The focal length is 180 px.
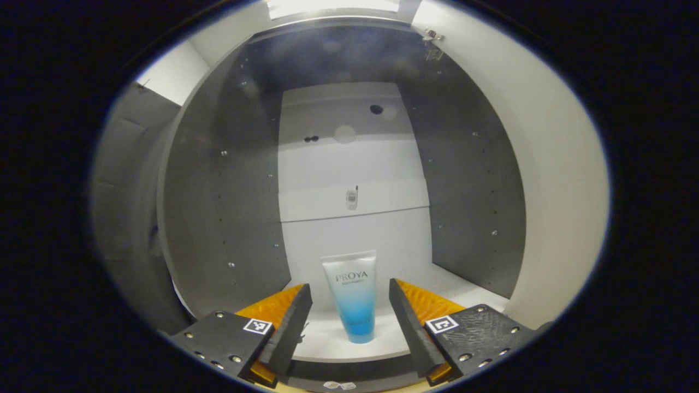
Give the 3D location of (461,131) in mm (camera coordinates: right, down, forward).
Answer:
(190, -128, 227)

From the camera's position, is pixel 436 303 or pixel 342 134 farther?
pixel 342 134

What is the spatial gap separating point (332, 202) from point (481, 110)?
0.37 metres

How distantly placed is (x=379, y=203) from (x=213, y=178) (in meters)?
0.35

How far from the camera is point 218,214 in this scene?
0.18m

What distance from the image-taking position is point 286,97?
46.2 centimetres

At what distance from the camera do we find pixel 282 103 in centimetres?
45.9

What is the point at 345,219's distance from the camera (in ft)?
1.33

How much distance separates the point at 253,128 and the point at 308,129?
7.24 inches

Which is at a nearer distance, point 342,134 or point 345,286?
point 345,286

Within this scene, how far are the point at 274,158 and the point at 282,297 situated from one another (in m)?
0.39

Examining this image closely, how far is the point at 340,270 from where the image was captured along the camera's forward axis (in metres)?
0.15

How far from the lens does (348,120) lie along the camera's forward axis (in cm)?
45.2

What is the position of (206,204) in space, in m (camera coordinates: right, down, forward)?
(-0.171, 0.009, 0.159)

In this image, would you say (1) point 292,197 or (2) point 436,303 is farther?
(1) point 292,197

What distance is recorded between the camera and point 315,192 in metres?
0.41

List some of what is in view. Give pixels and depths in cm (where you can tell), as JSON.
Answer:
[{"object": "tube", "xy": [353, 297], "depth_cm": 14.7}, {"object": "bottom shelf", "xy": [320, 339]}, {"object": "open cabinet", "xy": [229, 207], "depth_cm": 21.0}]

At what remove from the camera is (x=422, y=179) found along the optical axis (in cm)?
42.0
